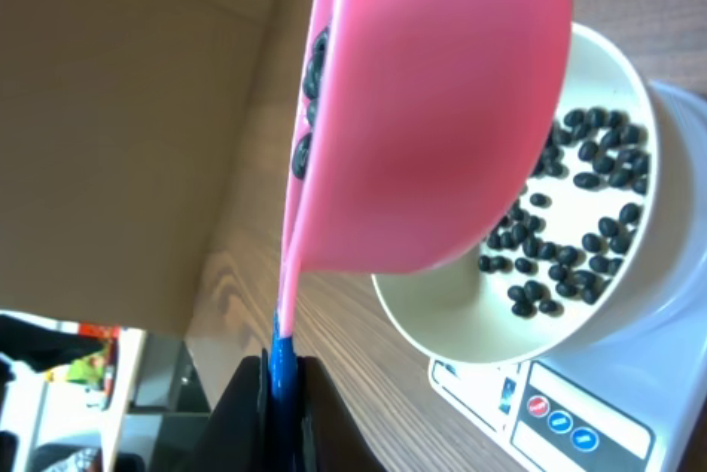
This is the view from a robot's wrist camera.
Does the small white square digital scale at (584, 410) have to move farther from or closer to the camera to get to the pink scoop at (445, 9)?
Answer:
closer
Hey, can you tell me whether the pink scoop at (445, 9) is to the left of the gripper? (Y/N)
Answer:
N.
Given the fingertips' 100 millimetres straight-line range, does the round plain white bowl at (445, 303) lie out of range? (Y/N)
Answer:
Y.
